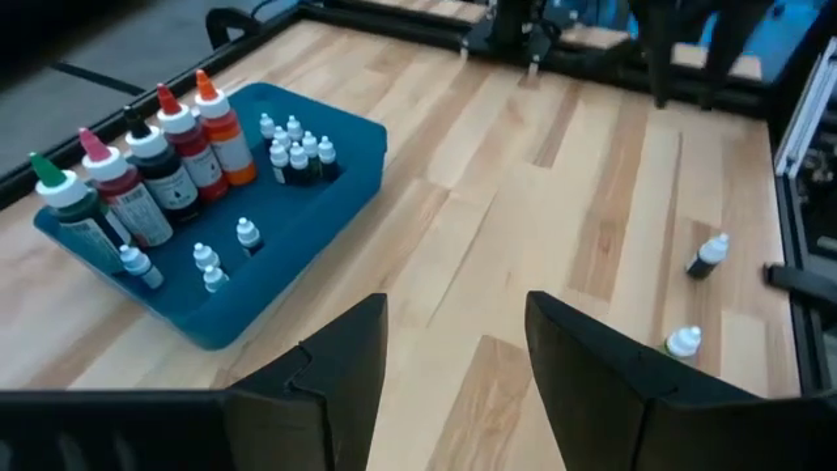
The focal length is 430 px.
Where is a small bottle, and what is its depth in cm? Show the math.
Position in the image: (137, 263)
Endpoints: (120, 251), (163, 282)
Size in the image = sqrt((163 - 120)^2 + (282 - 251)^2) = 53 px
Real size: about 4.3 cm
Depth = focal length * real size / size in the image = 430 * 4.3 / 53 = 34.9 cm
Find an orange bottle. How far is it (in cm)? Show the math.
Position in the image: (219, 119)
Endpoints: (199, 69), (243, 183)
Size in the image = sqrt((243 - 199)^2 + (183 - 69)^2) = 122 px
Real size: about 11.8 cm
Depth = focal length * real size / size in the image = 430 * 11.8 / 122 = 41.6 cm
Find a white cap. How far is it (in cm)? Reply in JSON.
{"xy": [684, 340], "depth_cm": 30.2}
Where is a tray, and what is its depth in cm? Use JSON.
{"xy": [301, 216], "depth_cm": 34.8}
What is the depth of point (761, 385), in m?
0.320
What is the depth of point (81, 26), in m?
2.810
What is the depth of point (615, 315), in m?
0.359
